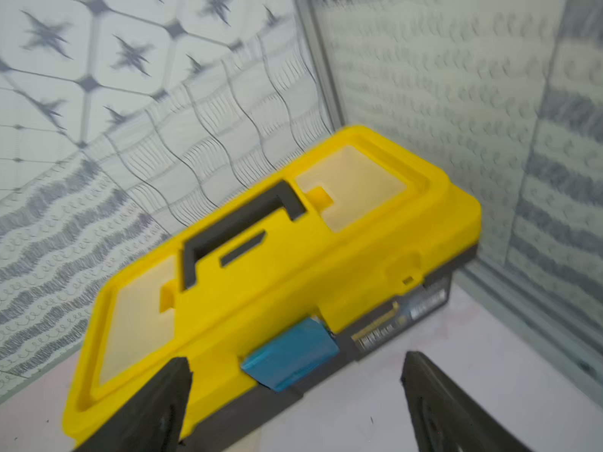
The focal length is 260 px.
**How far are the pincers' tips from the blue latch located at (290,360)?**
11.6cm

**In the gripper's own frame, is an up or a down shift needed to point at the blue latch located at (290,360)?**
down

